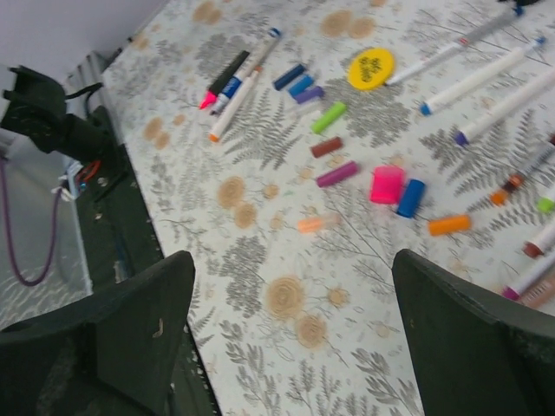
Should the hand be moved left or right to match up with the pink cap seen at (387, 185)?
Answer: right
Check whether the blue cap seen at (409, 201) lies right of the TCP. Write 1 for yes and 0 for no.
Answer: 1
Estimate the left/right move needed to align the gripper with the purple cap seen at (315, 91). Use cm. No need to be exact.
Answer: 2 to the right
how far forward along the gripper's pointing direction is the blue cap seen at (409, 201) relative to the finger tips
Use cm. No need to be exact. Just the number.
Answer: 12
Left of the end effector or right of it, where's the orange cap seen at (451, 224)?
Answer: right
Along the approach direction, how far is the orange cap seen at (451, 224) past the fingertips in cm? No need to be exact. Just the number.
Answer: 10
